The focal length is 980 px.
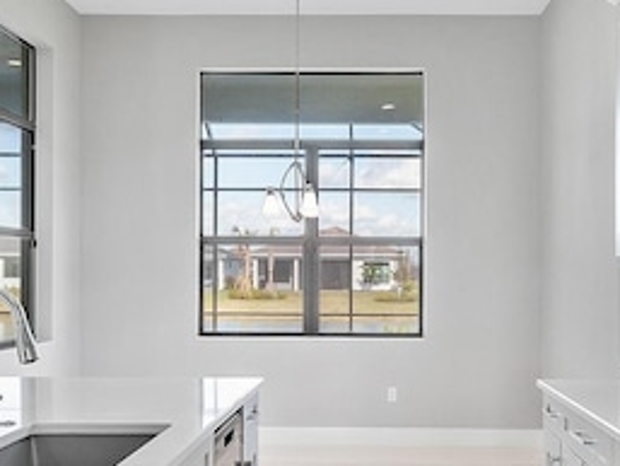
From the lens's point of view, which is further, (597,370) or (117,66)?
(117,66)

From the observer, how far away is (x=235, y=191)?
24.0 ft

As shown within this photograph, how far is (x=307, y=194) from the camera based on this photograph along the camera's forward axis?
6.08 metres

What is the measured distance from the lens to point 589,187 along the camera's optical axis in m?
5.35

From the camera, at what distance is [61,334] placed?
688cm

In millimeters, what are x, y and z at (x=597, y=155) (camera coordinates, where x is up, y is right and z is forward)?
(415, 1551, 5197)

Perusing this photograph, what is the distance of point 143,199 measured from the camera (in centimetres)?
725

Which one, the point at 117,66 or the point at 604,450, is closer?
the point at 604,450

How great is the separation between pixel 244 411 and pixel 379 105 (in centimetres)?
424

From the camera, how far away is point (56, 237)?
6.80 meters

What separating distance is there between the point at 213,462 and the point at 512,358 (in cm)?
461

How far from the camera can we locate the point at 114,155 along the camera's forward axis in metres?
7.28

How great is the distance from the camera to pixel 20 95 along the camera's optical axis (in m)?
6.59

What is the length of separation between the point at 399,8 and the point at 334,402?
285 centimetres

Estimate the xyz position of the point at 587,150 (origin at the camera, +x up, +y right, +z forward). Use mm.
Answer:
(460, 1564, 5429)

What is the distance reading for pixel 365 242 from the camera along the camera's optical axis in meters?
7.25

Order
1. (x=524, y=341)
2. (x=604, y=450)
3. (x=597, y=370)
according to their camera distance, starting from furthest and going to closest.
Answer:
1. (x=524, y=341)
2. (x=597, y=370)
3. (x=604, y=450)

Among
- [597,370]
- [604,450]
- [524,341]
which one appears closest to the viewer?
[604,450]

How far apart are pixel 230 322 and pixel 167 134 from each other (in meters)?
1.45

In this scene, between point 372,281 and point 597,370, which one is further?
point 372,281

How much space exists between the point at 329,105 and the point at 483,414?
2537 millimetres

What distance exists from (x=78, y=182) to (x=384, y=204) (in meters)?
2.23

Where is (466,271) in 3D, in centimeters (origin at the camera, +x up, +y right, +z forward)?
(-28, 114, 704)
